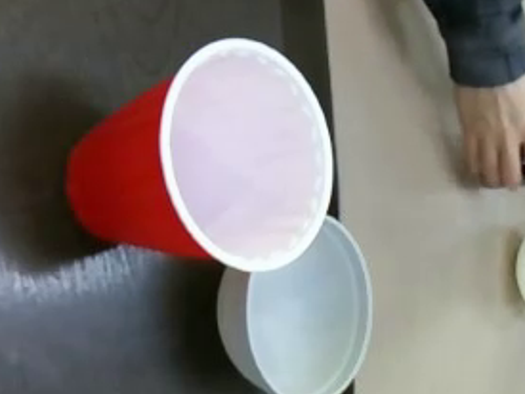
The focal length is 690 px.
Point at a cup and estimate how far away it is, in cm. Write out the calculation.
Position in the image: (214, 167)
Endpoints: (100, 123), (333, 174)
Size in the image = sqrt((333 - 100)**2 + (174 - 123)**2) = 239 px
Physical size ~ 11.6 cm
Distance = focal length * physical size / size in the image = 690 * 11.6 / 239 = 33.5 cm
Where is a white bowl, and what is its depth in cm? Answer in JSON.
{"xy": [294, 322], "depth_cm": 44.4}
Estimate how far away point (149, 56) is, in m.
0.39
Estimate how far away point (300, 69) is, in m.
0.48
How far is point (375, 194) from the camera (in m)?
0.57
